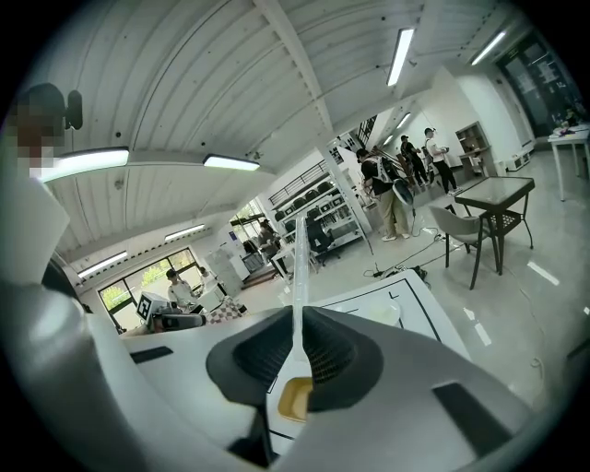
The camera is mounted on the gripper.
sensor-to-surface at column 237, row 231 distance (meters) = 5.81
true distance the surface at column 237, row 231 to the surface at column 172, row 191 (meters) = 3.71
farther object (the surface at column 418, row 298 | the surface at column 348, row 294) = surface at column 348, row 294
the surface at column 384, row 252 depth value (meters) = 2.28
the surface at column 241, row 207 to the surface at column 418, row 298 straight line (meters) = 5.18
distant one of the surface at column 172, row 191, the surface at column 241, row 207 = surface at column 241, row 207
